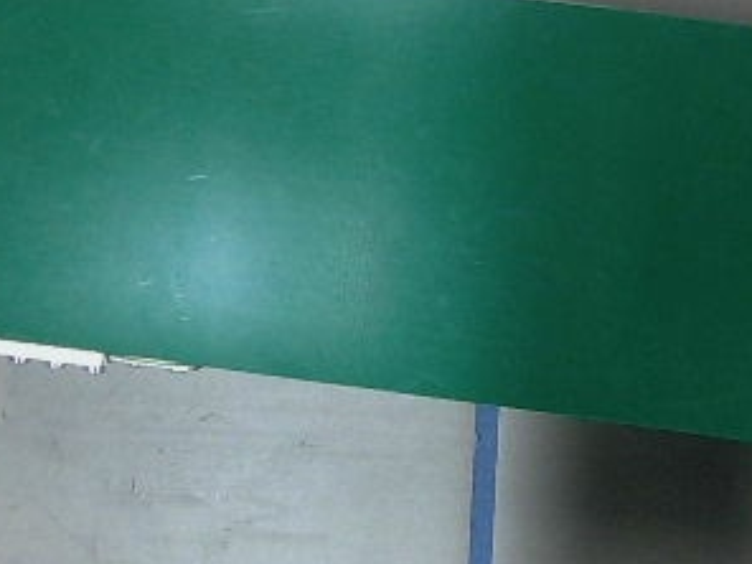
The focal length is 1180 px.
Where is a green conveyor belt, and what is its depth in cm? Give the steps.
Pixel: (219, 161)
Endpoints: (580, 415), (634, 15)
Span in pixels = √((634 - 580)² + (415 - 15)²) = 404 px
True span ≈ 14.7 cm
Distance from the camera = focal length · true span / span in pixels = 1180 · 14.7 / 404 = 42.9 cm
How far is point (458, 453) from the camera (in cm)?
50.5
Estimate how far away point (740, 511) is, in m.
0.503
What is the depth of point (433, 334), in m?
0.431
